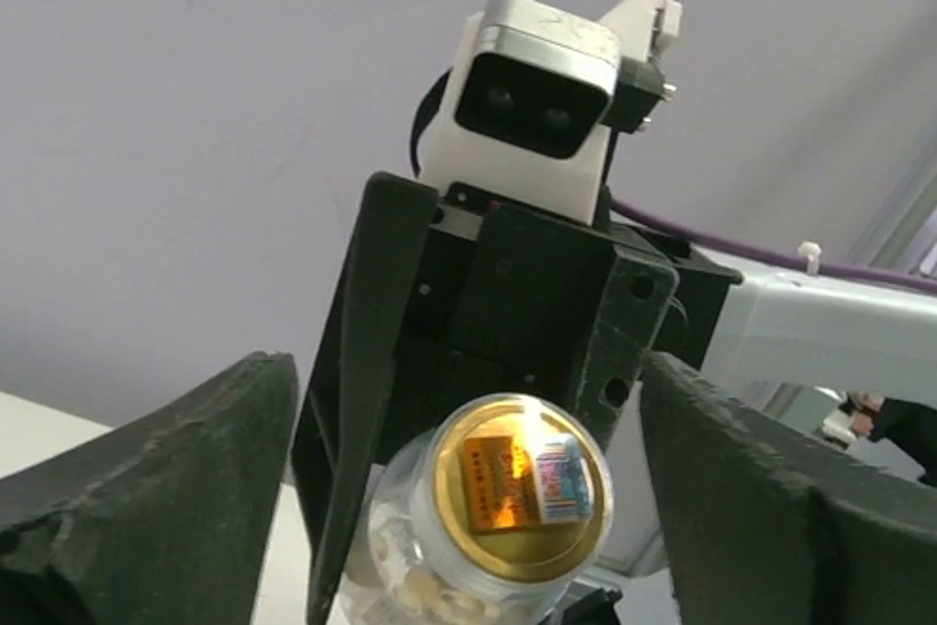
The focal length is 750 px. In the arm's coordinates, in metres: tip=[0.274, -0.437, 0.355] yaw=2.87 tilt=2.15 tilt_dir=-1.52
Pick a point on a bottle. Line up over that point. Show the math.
Bottle: pixel (489, 510)
Spot straight below the gripper: (441, 408)
Gap right in the picture ≈ 0.014 m
Gap up in the picture ≈ -0.015 m
Picture right, in the arm's axes = (cos(yaw), sin(yaw)) = (cos(2.87), sin(2.87)) = (-0.963, 0.268)
Picture up, in the arm's axes = (-sin(yaw), cos(yaw)) = (-0.268, -0.963)
Move = gap right · picture right + gap up · picture up = 0.014 · (-0.963, 0.268) + (-0.015) · (-0.268, -0.963) = (-0.009, 0.018) m
New position = tip + move = (0.274, -0.437) + (-0.009, 0.018) = (0.265, -0.419) m
Length of the move = √((-0.009)² + 0.018²) = 0.02012 m
Lined up to begin with (within 0.02 m)? 0.02012 ≥ 0.02, so no
